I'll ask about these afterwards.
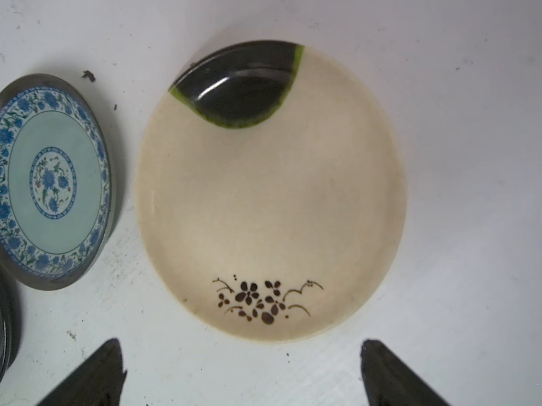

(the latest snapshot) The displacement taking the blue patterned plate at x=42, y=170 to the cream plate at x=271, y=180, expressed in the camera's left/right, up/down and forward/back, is 18.1 cm right, 1.1 cm down and 6.7 cm back.
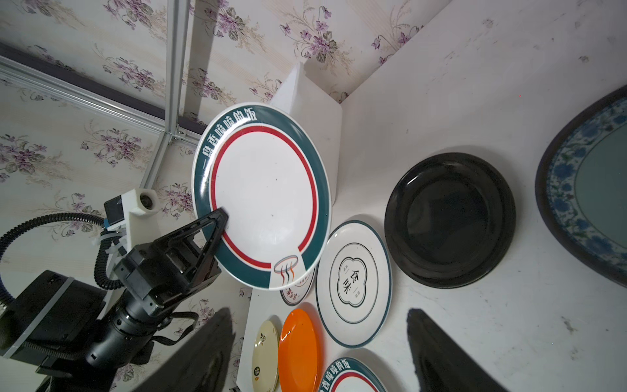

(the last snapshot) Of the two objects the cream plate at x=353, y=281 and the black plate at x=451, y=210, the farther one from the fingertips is the cream plate.
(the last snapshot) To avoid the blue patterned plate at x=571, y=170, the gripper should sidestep left.
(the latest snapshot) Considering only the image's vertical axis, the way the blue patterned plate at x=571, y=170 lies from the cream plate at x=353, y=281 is up.
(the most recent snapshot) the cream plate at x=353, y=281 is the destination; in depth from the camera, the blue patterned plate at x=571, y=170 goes farther
